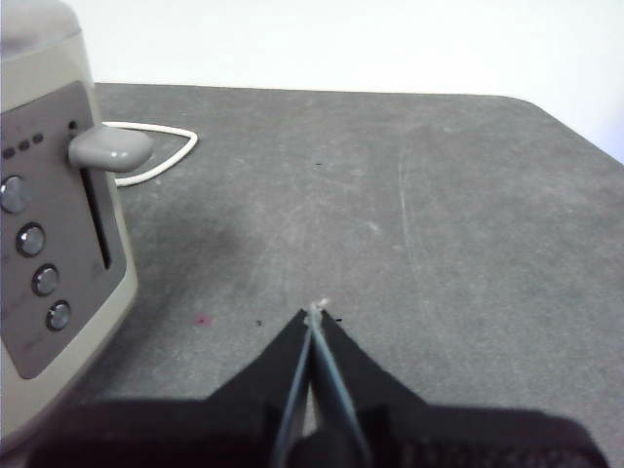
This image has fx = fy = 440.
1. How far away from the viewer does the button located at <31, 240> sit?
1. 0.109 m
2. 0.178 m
2
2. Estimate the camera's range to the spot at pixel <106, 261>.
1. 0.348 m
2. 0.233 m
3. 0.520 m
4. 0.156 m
2
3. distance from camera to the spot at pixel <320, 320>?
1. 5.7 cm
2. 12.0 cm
2
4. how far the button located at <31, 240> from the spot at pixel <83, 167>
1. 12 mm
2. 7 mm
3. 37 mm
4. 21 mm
3
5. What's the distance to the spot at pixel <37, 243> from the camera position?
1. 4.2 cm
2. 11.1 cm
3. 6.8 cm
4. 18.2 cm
4
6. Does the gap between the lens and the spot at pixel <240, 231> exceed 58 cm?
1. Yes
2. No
2
